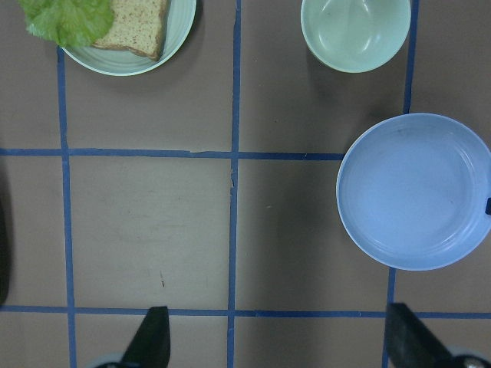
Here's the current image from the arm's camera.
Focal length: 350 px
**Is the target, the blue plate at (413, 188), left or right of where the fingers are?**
Right.

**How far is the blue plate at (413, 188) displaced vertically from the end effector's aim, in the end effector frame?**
Up 1.6 centimeters.

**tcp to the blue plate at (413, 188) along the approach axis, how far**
35.6 centimeters.

